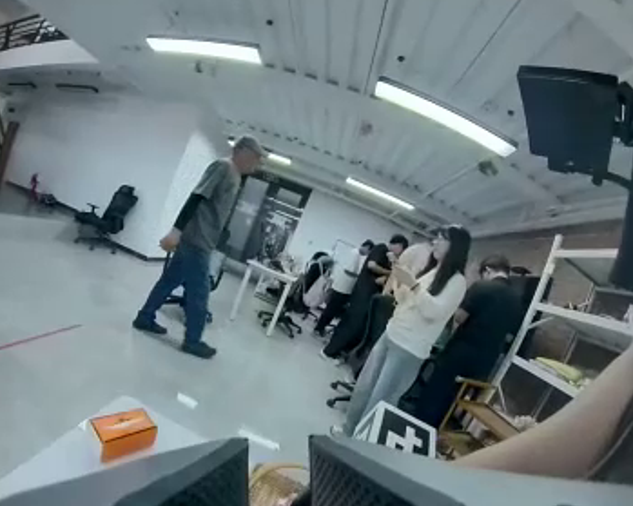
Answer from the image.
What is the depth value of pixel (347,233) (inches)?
215.5
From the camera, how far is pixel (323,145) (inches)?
179.7
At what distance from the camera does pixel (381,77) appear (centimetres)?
202.8
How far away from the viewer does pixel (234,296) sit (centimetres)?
427.7
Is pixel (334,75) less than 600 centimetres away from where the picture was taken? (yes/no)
yes
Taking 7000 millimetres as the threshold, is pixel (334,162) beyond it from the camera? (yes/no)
no
